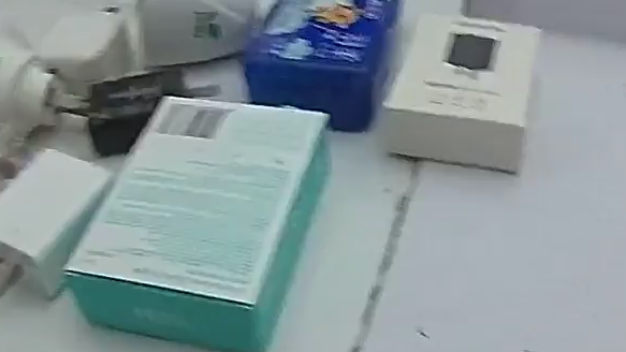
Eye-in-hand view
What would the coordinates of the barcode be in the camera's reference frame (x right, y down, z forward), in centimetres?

(-5.8, -2.6, 32.1)

